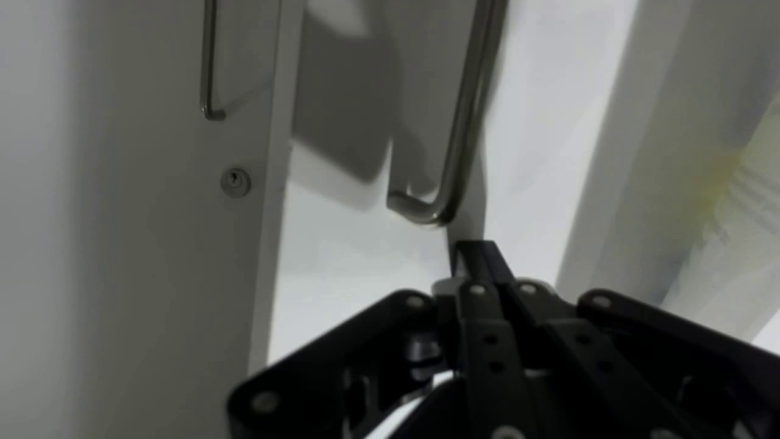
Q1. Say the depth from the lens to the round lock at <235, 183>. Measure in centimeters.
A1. 36.5 cm

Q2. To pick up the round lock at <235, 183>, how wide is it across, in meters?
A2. 0.025 m

